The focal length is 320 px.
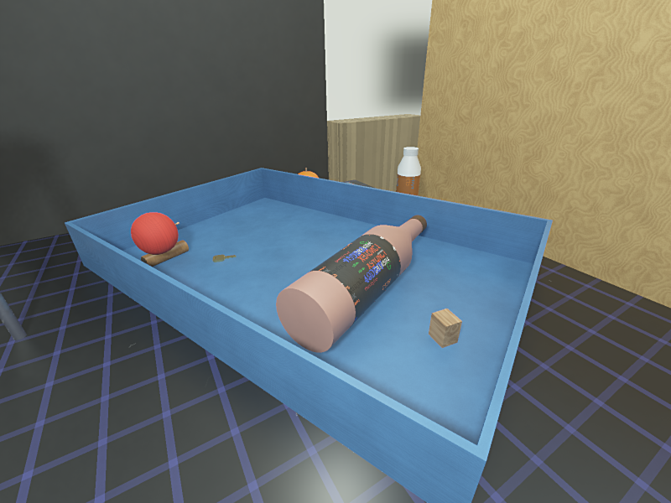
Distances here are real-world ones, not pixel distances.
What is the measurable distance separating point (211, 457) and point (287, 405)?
0.069 m

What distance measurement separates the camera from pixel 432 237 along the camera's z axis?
572 millimetres

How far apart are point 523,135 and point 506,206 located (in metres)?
0.173

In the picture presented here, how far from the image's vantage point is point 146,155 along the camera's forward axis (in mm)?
797

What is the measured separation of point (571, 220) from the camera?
69.3 centimetres

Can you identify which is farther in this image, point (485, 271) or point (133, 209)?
point (133, 209)

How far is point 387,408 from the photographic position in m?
0.203

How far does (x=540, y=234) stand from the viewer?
1.536 ft

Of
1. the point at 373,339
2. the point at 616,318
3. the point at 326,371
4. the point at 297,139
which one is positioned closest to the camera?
the point at 326,371

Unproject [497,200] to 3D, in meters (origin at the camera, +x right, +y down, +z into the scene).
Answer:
(0.423, -0.132, 0.830)

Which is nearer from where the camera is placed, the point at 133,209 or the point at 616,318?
the point at 616,318

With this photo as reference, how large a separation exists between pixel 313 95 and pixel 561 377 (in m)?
0.917

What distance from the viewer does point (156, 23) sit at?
0.708 m

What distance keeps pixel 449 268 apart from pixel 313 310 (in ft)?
0.860

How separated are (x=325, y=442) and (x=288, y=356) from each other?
77mm

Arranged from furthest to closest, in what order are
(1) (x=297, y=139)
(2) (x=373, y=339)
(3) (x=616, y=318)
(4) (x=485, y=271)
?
(1) (x=297, y=139), (4) (x=485, y=271), (3) (x=616, y=318), (2) (x=373, y=339)

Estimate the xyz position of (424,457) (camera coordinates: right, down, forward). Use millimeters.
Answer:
(56, 130, 201)

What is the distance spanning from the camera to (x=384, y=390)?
296 millimetres

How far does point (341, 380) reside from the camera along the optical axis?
0.220 meters

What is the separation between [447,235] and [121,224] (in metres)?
0.558

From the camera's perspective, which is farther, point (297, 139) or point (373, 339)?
point (297, 139)

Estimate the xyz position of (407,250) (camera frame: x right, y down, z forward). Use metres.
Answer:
(0.096, -0.002, 0.425)

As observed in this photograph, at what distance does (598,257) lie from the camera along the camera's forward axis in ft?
2.188
